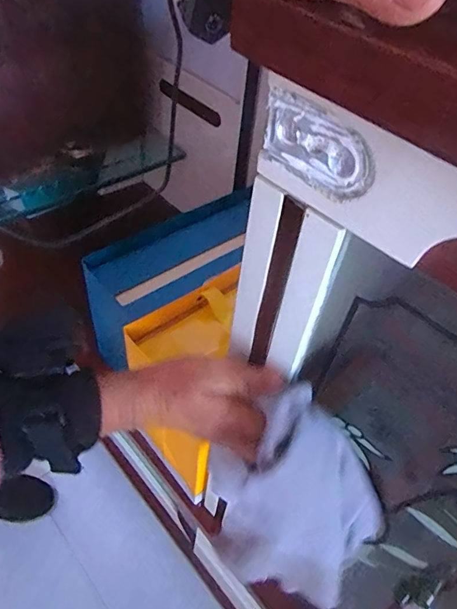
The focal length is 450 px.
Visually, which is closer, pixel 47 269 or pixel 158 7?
pixel 158 7

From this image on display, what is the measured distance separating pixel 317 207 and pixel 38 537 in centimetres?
99.7

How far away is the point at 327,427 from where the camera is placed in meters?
0.293

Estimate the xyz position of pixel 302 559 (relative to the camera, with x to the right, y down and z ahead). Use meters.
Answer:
(0.045, 0.156, 0.276)

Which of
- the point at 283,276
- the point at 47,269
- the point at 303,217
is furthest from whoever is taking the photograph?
the point at 47,269

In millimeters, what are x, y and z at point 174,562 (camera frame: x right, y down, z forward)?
(-120, 574, 1000)

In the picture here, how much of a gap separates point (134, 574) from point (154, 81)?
1033 mm

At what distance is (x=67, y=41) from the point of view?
76.9cm

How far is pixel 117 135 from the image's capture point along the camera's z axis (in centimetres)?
95.1

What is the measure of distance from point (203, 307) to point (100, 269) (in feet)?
0.533

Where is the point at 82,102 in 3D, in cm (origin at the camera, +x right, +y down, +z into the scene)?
(-29.3, -40.3, 90.0)

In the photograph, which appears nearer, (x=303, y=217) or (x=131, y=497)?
(x=303, y=217)

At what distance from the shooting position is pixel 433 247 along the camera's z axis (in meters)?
0.186

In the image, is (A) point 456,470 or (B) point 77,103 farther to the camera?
(B) point 77,103

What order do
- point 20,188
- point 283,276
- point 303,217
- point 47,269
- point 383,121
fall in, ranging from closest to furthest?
point 383,121 → point 303,217 → point 283,276 → point 20,188 → point 47,269

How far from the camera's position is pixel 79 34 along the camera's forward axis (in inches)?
30.88

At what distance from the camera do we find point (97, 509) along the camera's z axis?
1.030 metres

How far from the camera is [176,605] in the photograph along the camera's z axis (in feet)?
3.045

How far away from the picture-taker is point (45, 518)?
3.199 feet

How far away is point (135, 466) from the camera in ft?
2.980

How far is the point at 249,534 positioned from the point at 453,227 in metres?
0.217

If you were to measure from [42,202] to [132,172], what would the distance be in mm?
213

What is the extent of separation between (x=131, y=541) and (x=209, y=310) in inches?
27.64
